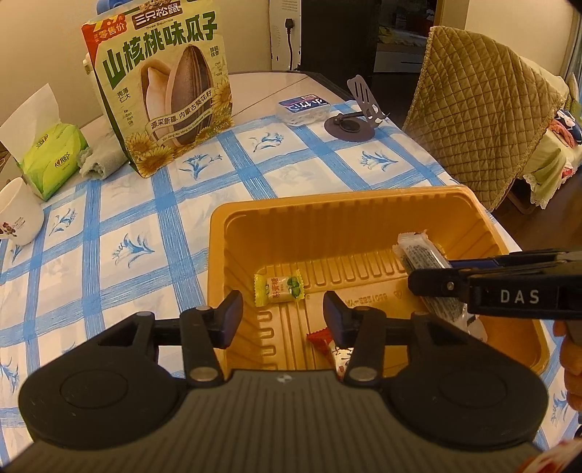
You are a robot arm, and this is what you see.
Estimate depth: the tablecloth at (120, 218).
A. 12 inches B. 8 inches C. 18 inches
A.
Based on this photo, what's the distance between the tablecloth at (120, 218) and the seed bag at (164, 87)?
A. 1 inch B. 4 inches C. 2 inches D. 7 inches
D.
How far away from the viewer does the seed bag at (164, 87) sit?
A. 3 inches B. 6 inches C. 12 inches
C.
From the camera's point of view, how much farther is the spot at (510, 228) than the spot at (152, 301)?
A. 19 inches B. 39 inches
B.
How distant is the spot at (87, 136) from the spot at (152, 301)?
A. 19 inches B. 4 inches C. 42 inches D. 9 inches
A.
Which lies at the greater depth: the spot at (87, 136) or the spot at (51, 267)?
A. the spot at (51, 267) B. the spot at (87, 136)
B.
